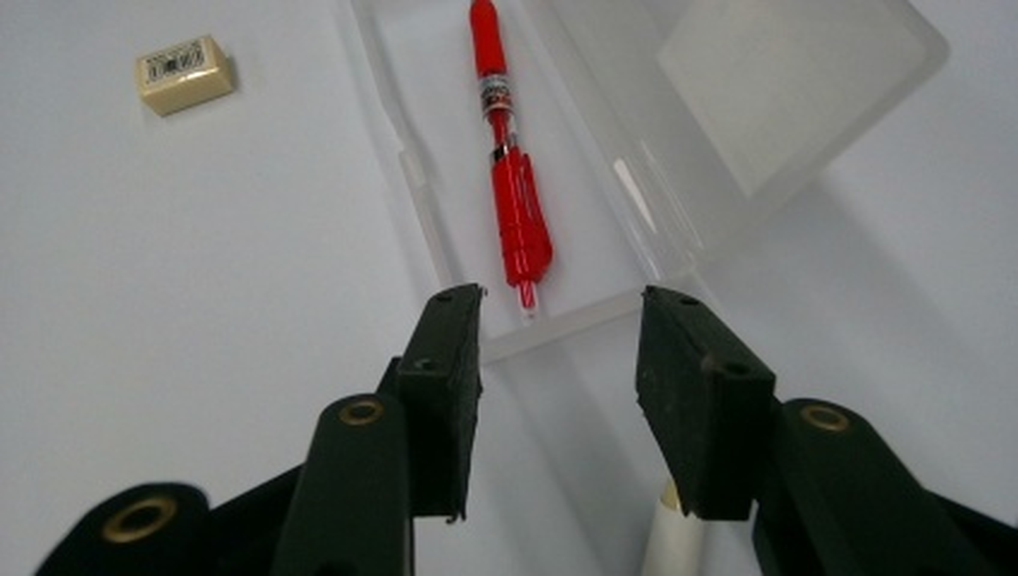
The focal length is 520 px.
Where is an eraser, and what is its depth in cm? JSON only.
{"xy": [186, 73], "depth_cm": 20.7}
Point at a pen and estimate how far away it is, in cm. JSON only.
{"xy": [510, 181], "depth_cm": 17.6}
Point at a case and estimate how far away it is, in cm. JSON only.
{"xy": [769, 82], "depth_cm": 12.6}
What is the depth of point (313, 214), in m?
0.191
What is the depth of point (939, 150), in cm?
17.9
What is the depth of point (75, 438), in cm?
16.5
